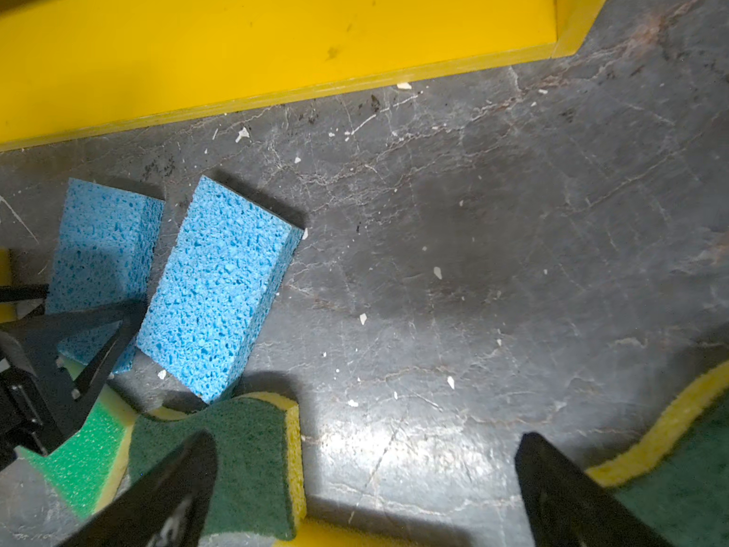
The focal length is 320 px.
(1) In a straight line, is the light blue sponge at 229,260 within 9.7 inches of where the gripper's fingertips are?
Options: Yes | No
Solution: Yes
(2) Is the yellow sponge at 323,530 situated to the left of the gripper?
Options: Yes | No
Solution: Yes
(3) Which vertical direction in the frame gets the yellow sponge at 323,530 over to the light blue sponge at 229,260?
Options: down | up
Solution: up
